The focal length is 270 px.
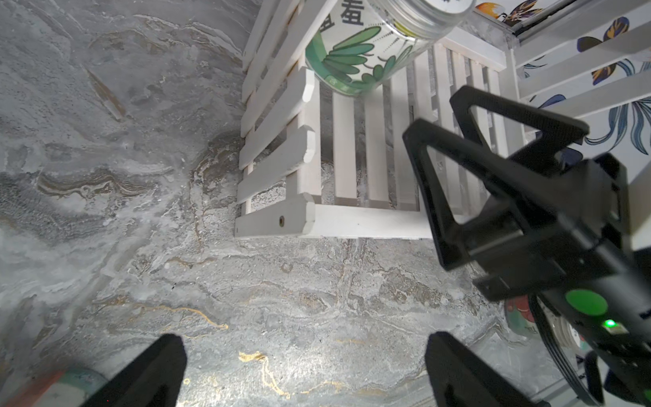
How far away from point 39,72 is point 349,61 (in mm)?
269

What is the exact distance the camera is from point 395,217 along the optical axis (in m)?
0.21

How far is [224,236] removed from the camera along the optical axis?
27.4 cm

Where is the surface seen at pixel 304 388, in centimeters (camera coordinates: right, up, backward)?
(-2.5, -19.2, -29.7)

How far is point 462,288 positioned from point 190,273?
16.23 inches

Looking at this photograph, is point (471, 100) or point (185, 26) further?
point (185, 26)

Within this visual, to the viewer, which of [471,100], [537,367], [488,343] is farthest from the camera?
[537,367]

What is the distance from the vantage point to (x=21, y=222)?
0.642 feet

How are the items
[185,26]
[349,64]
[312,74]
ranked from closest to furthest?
[312,74]
[349,64]
[185,26]

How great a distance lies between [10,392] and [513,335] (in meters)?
0.65

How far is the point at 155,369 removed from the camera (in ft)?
0.26

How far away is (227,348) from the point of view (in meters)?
0.26

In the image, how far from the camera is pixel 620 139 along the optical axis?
1.974 feet

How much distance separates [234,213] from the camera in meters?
0.28

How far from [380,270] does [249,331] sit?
18.7 centimetres

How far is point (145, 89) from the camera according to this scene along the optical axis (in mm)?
253

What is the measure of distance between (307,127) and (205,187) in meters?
0.17

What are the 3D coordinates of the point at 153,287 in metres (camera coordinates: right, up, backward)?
(-0.160, -0.073, -0.236)

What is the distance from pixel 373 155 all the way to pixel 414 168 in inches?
1.98

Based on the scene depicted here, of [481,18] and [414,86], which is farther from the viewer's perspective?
[481,18]

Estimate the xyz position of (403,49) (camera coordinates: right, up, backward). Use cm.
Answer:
(4.7, 8.8, -16.5)

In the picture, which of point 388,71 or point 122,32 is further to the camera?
point 122,32

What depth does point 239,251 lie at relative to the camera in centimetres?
28.0
